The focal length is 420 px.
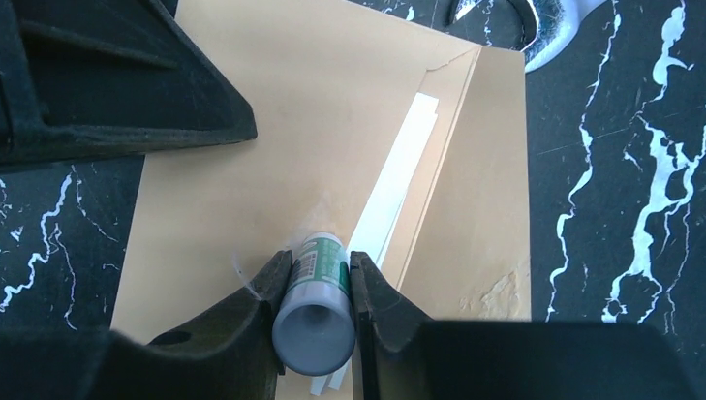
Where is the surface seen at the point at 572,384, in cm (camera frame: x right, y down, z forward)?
(1.6, 1.4, 3.1)

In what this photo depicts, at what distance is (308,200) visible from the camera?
165 millimetres

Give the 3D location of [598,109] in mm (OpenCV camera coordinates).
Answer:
(98, -36, 170)

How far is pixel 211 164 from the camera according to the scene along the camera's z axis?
0.521ft

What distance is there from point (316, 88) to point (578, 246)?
0.13 meters

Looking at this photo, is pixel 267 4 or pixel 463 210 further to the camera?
pixel 463 210

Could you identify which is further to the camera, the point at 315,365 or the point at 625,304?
the point at 625,304

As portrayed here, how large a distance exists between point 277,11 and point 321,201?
72 millimetres

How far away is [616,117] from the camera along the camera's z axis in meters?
0.17

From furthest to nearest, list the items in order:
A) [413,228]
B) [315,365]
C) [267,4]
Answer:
[413,228] > [267,4] > [315,365]

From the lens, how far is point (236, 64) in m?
0.15

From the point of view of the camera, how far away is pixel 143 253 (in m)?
0.16

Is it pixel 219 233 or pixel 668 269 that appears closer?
pixel 219 233

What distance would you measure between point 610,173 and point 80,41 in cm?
18.9

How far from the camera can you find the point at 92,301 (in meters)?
0.17

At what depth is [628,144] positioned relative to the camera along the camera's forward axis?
0.572ft

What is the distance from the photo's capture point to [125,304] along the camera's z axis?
0.546 feet

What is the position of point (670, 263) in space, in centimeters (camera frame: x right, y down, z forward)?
(14.0, 2.8, 18.6)

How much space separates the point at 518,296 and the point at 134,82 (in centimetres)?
16.6

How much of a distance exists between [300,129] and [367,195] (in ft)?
0.12

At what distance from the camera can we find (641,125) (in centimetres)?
17.3

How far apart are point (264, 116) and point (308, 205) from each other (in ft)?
0.12

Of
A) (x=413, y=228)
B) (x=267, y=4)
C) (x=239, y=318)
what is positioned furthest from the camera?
(x=413, y=228)
